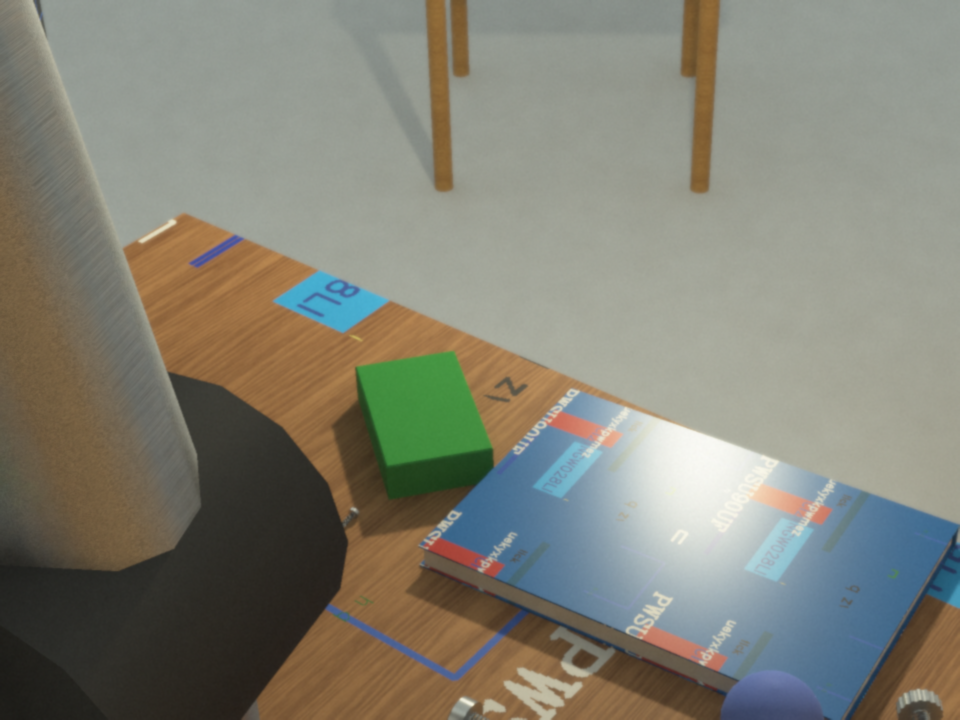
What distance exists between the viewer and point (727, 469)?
2.791 feet

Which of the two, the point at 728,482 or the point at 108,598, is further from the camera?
the point at 728,482

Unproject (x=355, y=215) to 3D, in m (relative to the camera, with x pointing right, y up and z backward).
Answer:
(-0.182, 0.211, -2.467)

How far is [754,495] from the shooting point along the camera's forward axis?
2.736ft

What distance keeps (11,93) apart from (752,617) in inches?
17.75

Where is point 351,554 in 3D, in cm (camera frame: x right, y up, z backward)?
(-6.3, -9.5, -82.7)

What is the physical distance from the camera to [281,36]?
2971 millimetres

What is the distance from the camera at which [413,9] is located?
304.8 cm

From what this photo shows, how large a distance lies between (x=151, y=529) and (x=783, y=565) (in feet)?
1.256

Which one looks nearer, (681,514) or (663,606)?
(663,606)

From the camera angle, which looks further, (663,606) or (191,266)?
(191,266)

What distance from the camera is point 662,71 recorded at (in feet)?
9.248

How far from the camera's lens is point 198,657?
50.0 cm

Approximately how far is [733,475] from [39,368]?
18.26 inches

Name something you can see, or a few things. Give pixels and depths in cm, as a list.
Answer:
- book (694, 552): 80.2 cm

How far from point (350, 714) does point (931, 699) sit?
0.821 ft

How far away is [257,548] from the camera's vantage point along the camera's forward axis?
527 millimetres

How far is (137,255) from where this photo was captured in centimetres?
105.6
